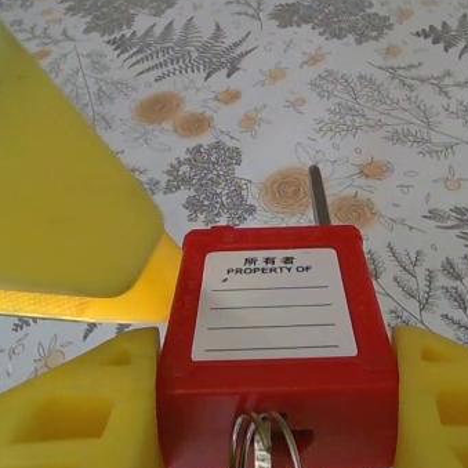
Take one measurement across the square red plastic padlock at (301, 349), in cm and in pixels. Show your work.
True span ≈ 3.7 cm
Opposite edges: (164, 351), (391, 348)
Apparent span = √((391 - 164)² + (351 - 348)²) = 227 px
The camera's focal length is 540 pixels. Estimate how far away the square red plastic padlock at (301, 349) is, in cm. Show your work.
Depth = focal length · true span / apparent span = 540 · 3.7 / 227 = 8.8 cm
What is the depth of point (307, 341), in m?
0.088
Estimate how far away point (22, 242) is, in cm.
6.8
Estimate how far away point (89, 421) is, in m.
0.067
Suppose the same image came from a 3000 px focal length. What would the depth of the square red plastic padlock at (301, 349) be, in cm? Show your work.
Depth = focal length · true span / apparent span = 3000 · 3.7 / 227 = 48.9 cm
